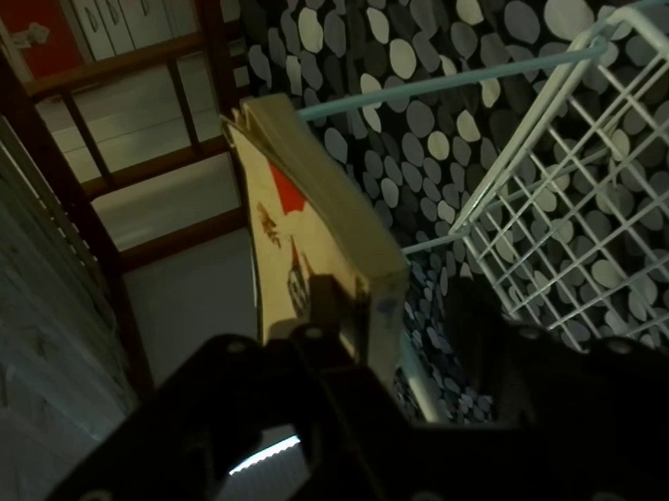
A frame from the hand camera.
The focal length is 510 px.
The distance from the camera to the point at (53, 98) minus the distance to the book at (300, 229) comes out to 1.2 m.
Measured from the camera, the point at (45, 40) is 2.1 m away.
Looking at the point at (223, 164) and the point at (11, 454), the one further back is the point at (223, 164).
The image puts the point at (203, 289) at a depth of 1.8 m.
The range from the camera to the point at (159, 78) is 1.5 m.
